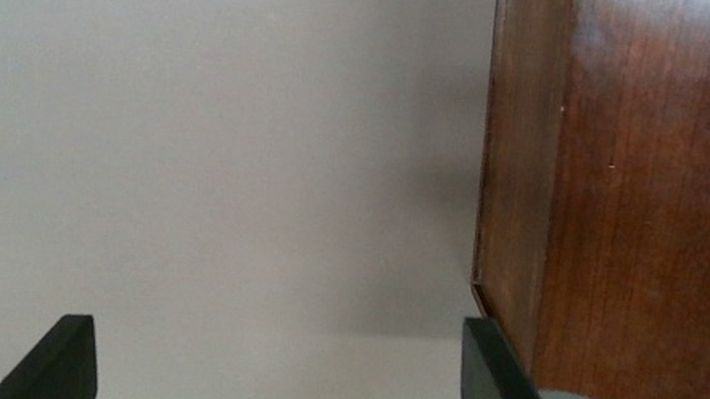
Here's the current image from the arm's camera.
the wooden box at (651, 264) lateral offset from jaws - Right 0.239m
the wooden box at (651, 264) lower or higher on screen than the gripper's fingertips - Higher
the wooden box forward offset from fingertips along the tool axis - 0.258m
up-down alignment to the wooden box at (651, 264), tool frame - Down 0.064m
